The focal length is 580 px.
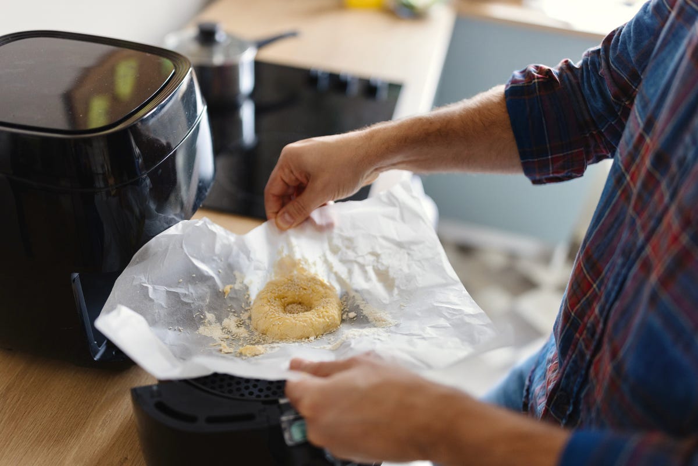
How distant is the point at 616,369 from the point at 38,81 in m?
0.72

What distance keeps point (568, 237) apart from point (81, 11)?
1945mm

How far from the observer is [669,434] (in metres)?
0.55

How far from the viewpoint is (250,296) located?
827mm

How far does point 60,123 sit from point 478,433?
0.52 meters

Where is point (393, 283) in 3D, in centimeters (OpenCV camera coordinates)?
(6, 7, 84)

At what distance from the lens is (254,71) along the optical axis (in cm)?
150

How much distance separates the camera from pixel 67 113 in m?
0.64

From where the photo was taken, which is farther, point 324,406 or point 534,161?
point 534,161

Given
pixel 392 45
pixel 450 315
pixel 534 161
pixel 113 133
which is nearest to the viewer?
pixel 113 133

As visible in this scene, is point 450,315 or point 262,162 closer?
point 450,315

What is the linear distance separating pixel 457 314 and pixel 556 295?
1726 millimetres

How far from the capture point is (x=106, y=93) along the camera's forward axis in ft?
2.24

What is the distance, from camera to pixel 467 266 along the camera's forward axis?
2434 millimetres

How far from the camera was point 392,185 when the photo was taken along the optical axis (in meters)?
1.11

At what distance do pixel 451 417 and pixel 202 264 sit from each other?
42 centimetres

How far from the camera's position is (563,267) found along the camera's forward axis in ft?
8.11

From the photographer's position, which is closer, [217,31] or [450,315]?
[450,315]

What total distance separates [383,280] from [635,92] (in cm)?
44

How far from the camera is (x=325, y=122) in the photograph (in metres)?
1.33

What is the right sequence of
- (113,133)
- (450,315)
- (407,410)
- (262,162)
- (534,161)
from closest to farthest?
(407,410)
(113,133)
(450,315)
(534,161)
(262,162)

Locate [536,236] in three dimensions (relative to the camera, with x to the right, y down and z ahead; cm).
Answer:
(78, 2, 243)

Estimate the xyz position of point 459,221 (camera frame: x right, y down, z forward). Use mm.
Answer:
(476, -51, 2496)
